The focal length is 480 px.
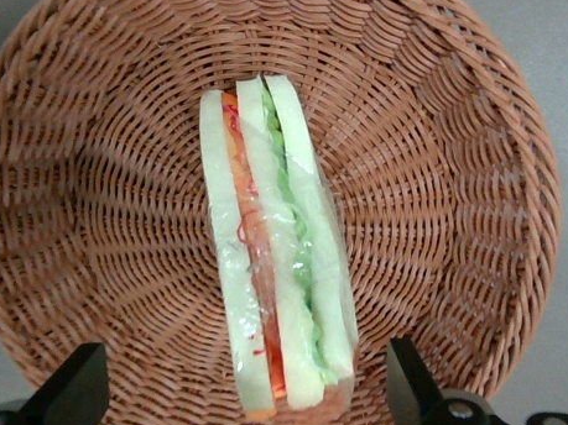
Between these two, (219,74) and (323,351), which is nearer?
(323,351)

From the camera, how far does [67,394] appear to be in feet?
0.409

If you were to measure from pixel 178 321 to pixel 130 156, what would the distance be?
0.104 metres

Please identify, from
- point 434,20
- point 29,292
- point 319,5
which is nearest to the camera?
point 434,20

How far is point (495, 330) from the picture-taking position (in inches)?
9.46

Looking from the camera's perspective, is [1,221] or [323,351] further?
[1,221]

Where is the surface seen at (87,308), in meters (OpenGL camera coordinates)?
(-0.117, -0.057, -0.295)

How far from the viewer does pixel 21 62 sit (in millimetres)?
218

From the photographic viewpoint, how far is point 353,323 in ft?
0.704

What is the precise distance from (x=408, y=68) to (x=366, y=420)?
7.79 inches

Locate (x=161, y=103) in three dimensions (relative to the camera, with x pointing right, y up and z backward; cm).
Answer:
(-6.6, 6.0, -26.1)

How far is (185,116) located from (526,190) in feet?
0.580

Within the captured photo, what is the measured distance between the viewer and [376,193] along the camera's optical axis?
0.852ft

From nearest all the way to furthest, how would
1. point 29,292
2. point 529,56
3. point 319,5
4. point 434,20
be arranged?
point 434,20
point 319,5
point 529,56
point 29,292

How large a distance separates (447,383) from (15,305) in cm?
23.4

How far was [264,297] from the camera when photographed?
203 mm

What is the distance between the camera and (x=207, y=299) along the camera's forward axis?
292 mm

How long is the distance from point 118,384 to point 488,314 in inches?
8.40

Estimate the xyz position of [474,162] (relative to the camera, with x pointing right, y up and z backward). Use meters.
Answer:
(0.098, 0.026, -0.240)

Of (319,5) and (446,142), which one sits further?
(446,142)

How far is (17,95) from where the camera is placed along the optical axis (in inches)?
9.07

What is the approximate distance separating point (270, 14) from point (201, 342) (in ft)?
0.639

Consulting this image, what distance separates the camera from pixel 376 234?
267 mm
